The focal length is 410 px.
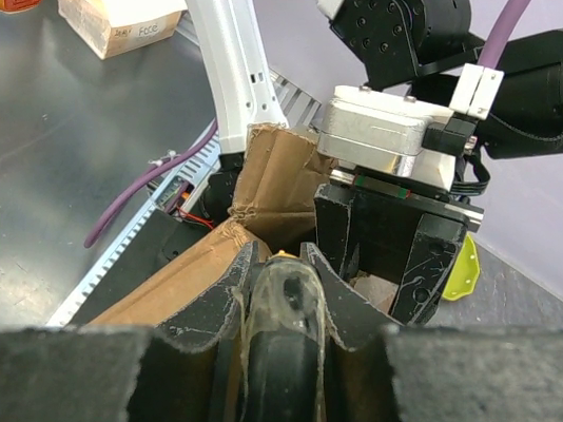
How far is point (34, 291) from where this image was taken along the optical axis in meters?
0.400

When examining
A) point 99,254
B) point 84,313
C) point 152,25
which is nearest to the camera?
point 84,313

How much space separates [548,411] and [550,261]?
3.050 ft

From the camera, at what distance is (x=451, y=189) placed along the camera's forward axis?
20.7cm

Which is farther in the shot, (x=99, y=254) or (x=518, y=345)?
(x=99, y=254)

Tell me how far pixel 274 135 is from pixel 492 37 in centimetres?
11.1

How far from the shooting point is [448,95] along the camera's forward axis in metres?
0.268

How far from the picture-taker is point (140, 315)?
0.818 ft

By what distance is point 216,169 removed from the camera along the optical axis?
1.874 feet

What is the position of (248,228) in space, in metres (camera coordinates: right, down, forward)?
(-0.019, 0.010, 0.238)

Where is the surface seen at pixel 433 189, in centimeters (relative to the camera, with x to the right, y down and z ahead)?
(7.6, -1.1, 20.4)

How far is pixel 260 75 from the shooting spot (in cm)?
41.1

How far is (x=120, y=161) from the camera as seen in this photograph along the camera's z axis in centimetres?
50.8

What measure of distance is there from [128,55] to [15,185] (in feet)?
0.859

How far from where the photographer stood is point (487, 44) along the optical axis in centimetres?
16.0

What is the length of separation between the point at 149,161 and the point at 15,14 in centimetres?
27.7

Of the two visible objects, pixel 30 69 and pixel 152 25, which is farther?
pixel 152 25

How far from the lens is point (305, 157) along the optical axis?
0.811ft

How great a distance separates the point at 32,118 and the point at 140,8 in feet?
0.673

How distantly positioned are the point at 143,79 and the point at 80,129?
13.0 centimetres

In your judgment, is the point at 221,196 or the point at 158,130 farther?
the point at 158,130

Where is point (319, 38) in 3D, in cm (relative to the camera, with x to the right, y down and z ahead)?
(6.3, -28.1, 66.0)

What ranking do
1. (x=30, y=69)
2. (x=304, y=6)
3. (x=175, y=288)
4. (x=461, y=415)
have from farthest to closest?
(x=304, y=6)
(x=30, y=69)
(x=175, y=288)
(x=461, y=415)
